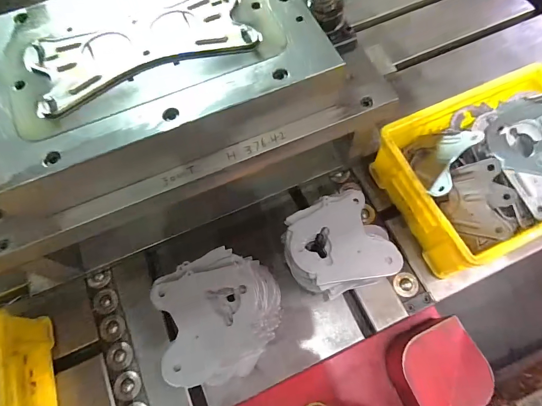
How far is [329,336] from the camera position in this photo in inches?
21.84

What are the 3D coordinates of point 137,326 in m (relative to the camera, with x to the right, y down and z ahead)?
(-0.231, 0.217, 0.576)

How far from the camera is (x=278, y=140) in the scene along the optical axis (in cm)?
49.7

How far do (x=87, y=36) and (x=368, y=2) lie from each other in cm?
75.4

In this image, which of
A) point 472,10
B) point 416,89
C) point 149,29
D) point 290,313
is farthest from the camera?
point 472,10

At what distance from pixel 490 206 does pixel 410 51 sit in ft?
1.736

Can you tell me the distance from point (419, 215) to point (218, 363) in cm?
37.2

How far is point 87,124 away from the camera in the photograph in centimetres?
43.1

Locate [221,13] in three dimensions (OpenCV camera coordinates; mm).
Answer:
(-69, -269, 489)

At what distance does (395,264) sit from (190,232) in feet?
1.212

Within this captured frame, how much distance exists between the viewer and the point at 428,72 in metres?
0.775

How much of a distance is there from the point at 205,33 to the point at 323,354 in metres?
0.529

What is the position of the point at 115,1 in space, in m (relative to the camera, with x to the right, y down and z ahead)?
(-0.233, -0.301, 0.523)

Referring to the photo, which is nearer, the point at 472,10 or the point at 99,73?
the point at 99,73

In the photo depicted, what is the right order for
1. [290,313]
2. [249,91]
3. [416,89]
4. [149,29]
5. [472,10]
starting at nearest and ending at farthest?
[249,91] → [149,29] → [290,313] → [416,89] → [472,10]

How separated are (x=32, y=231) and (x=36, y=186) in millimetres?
74

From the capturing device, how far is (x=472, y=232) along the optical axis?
0.532 metres

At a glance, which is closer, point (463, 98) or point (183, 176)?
point (183, 176)

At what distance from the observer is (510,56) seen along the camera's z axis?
769 millimetres

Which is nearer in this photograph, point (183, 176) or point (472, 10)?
point (183, 176)

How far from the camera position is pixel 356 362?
54.4 cm

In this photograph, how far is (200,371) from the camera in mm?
430

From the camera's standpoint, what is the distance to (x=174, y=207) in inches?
23.60
